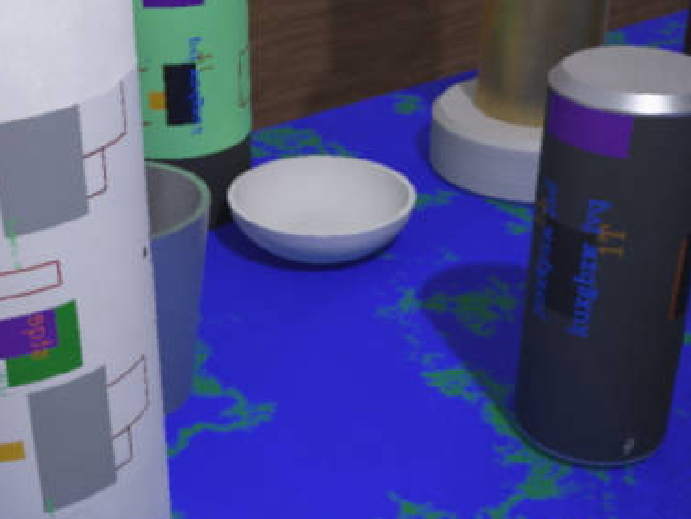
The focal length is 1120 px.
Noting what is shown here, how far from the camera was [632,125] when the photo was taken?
1.066ft

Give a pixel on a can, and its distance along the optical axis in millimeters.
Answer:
(615, 249), 344 millimeters

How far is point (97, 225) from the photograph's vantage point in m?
0.273

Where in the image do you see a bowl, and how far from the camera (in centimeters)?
[321,206], 55.1 centimeters

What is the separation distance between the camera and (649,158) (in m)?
0.329

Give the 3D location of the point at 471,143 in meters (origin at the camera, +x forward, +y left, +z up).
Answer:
(0.563, -0.063, 0.058)

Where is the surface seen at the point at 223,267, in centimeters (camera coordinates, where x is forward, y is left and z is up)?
(50.7, 5.6, -0.4)

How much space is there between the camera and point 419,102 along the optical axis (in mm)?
695

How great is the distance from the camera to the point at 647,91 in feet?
1.071

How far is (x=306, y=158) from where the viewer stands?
553 mm

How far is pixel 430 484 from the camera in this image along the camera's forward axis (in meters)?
0.378

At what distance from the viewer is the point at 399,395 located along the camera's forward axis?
16.62 inches
